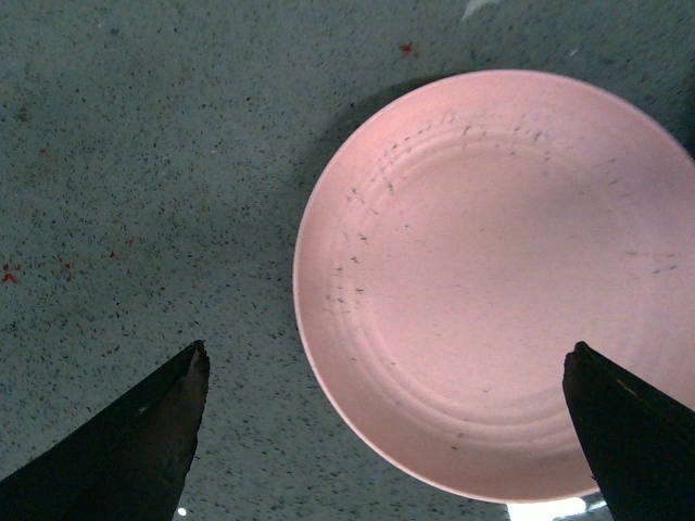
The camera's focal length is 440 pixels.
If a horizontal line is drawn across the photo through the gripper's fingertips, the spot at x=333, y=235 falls above it.
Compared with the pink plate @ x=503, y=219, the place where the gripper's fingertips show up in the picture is lower.
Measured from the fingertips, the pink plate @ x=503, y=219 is 18 centimeters away.
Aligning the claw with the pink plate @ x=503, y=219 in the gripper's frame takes 8 centimeters to the right and 3 centimeters down.
